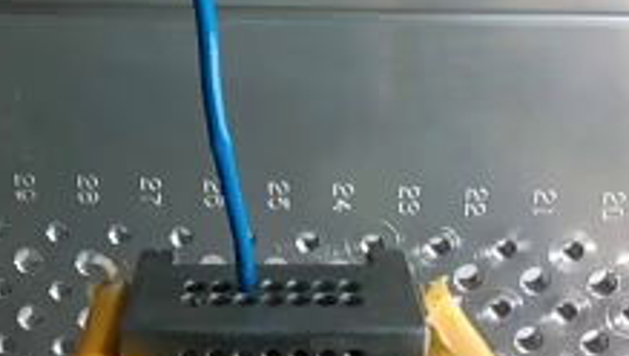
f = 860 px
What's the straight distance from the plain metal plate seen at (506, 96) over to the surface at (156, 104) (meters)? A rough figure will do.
0.10
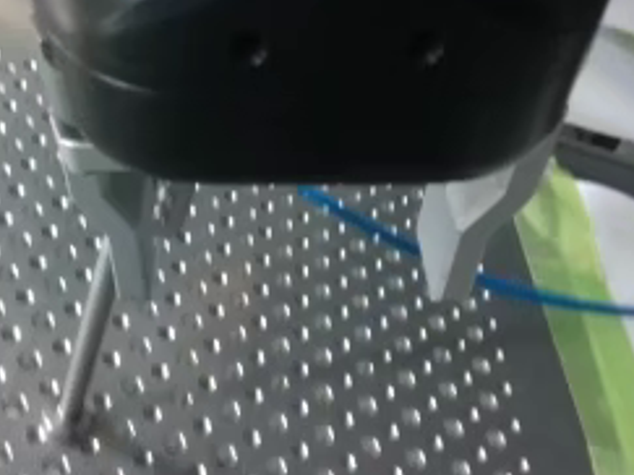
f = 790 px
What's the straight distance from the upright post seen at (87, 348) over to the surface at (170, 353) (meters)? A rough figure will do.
0.07
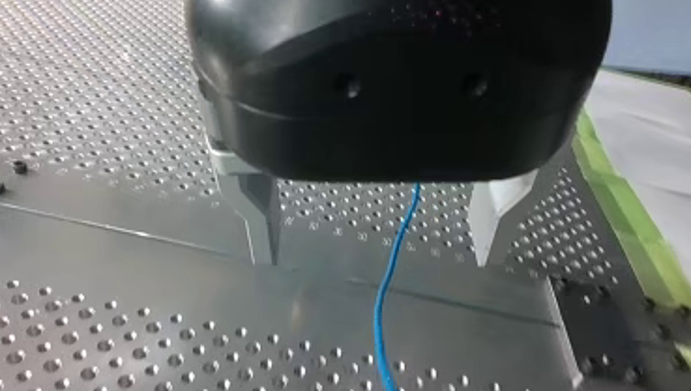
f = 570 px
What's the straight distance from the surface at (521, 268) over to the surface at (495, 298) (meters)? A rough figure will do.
0.05
